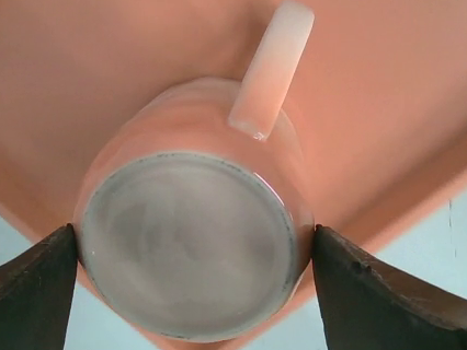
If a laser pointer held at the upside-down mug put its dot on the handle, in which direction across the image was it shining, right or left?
right

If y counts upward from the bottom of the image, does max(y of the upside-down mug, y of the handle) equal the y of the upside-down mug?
no

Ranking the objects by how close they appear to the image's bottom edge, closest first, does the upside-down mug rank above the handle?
yes

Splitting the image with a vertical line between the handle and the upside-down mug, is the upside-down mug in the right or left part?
left

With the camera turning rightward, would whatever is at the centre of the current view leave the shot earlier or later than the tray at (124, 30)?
later

